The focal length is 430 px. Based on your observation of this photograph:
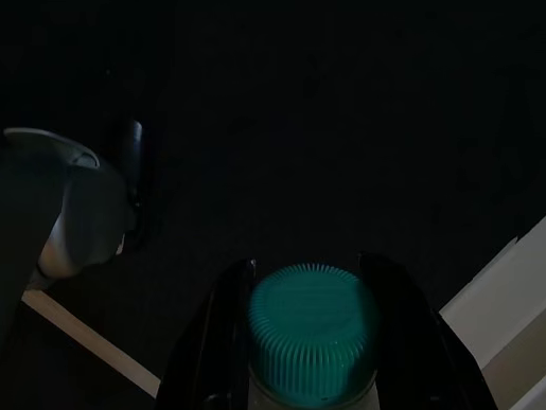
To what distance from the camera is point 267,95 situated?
0.623m

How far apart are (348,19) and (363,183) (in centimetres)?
24.4

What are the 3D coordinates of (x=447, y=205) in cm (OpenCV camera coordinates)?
(28.3, -0.1, 69.2)

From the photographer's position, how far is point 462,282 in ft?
2.382

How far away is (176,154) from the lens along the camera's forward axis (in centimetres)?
62.5

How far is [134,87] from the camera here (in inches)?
23.59

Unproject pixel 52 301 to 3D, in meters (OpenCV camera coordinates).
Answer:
(-0.342, 0.149, 0.662)

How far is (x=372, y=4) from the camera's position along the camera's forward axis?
0.612 m

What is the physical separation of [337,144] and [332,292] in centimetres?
57.6

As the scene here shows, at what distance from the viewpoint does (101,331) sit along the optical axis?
2.190ft

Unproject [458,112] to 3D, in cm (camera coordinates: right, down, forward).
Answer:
(29.1, -14.6, 66.7)

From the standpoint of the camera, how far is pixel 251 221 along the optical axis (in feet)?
2.183

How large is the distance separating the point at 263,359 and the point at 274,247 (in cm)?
59.2

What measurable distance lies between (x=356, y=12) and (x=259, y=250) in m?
0.384

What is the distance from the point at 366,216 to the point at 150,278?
0.351m

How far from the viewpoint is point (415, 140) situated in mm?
663

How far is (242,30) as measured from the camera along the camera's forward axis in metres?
0.595

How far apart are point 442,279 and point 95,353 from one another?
1.895 feet
